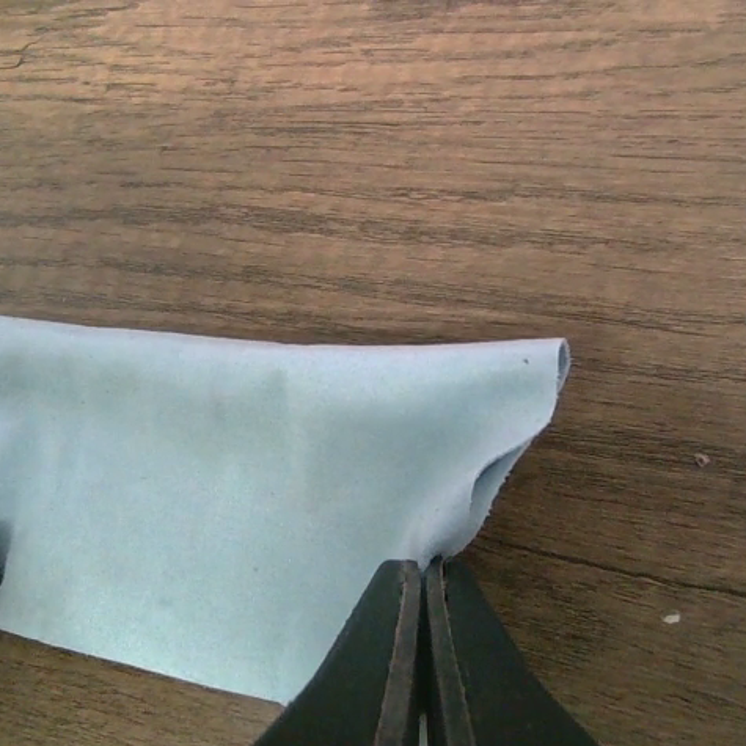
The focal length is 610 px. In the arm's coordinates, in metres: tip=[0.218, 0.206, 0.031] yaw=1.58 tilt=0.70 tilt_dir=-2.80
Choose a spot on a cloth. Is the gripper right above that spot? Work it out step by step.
Cloth: at (192, 503)
Going straight down, the gripper lands at: (421, 598)
Gap right in the image ≈ -0.053 m
Gap up in the image ≈ 0.014 m
Image right, in the arm's axes = (cos(yaw), sin(yaw)) = (cos(1.58), sin(1.58)) = (-0.009, 1.000)
Image up, in the arm's axes = (-sin(yaw), cos(yaw)) = (-1.000, -0.009)
Move = gap right · image right + gap up · image up = -0.053 · (-0.009, 1.000) + 0.014 · (-1.000, -0.009) = (-0.014, -0.053) m
Goal = tip + move = (0.218, 0.206) + (-0.014, -0.053) = (0.204, 0.153) m
Length of the move = √((-0.014)² + (-0.053)²) = 0.055 m
Lined up (within 0.02 m)? 0.055 ≥ 0.02, so no
